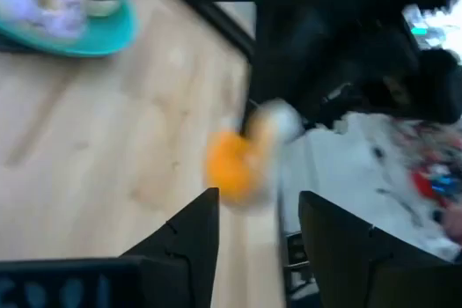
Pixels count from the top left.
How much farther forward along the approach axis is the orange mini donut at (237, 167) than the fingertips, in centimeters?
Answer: 3 centimeters
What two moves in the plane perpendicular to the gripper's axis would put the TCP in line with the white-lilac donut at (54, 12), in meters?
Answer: 0.18 meters left; 0.09 meters up
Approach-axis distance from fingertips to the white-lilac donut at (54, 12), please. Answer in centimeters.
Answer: 19 centimeters
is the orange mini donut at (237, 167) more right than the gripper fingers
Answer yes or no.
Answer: no
